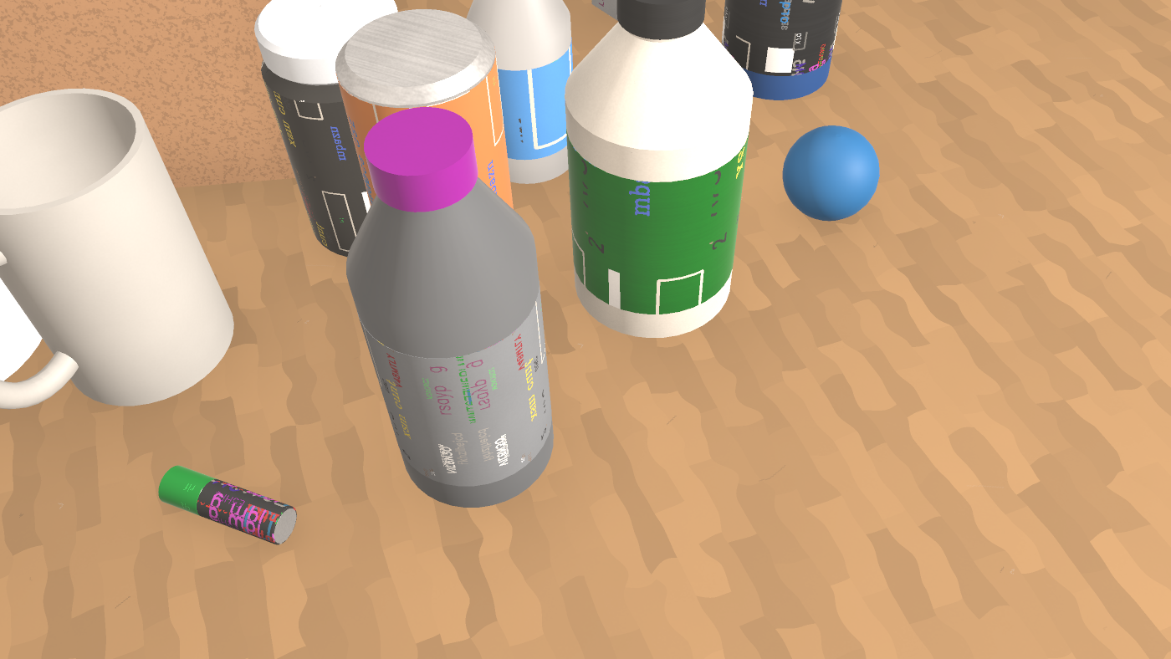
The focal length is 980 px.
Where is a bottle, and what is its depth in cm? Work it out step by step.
Location: (452, 314)
Endpoints: (364, 332), (538, 280)
Size in the image = √((538 − 364)² + (332 − 280)²) = 182 px
Physical size ≈ 5.6 cm
Depth = focal length × physical size / size in the image = 980 × 5.6 / 182 = 30.2 cm
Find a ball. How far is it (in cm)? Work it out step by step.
Location: (830, 173)
Endpoints: (783, 173), (879, 173)
Size in the image = 879 − 783 = 96 px
Physical size ≈ 4.1 cm
Depth = focal length × physical size / size in the image = 980 × 4.1 / 96 = 41.9 cm
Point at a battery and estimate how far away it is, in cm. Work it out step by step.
Location: (227, 504)
Endpoints: (161, 480), (293, 528)
Size in the image = √((293 − 161)² + (528 − 480)²) = 140 px
Physical size ≈ 5.2 cm
Depth = focal length × physical size / size in the image = 980 × 5.2 / 140 = 36.4 cm
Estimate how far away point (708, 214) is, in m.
0.367
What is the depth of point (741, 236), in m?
0.451
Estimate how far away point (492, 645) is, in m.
0.328
